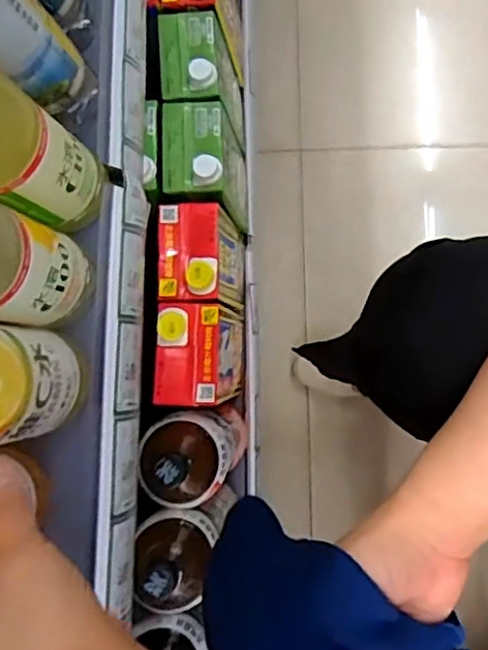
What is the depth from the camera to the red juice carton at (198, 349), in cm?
62.9
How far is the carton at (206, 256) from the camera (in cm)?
65.0
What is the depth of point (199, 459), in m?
0.56
